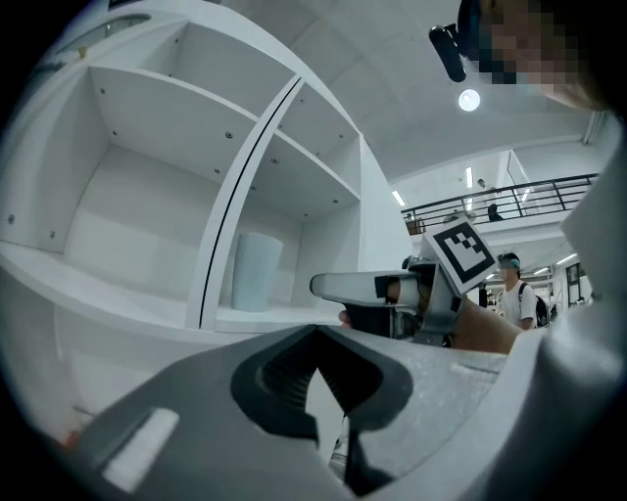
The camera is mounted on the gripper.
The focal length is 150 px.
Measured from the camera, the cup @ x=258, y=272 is 0.219 m away.
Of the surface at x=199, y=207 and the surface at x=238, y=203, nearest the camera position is the surface at x=238, y=203.
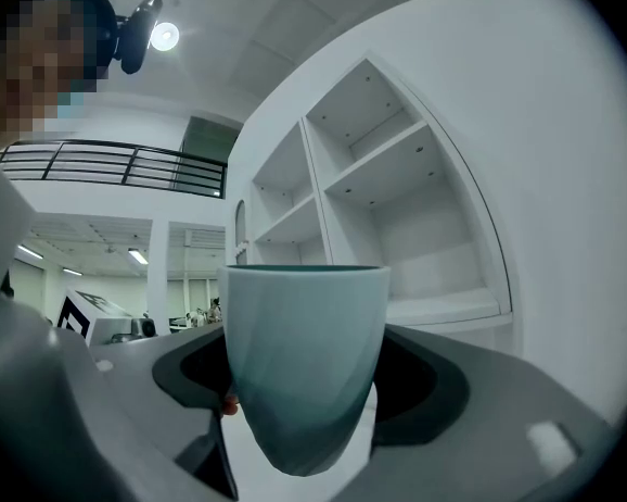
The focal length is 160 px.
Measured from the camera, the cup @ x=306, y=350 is 0.059 m away.
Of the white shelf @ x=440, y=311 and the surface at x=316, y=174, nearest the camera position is the white shelf @ x=440, y=311.
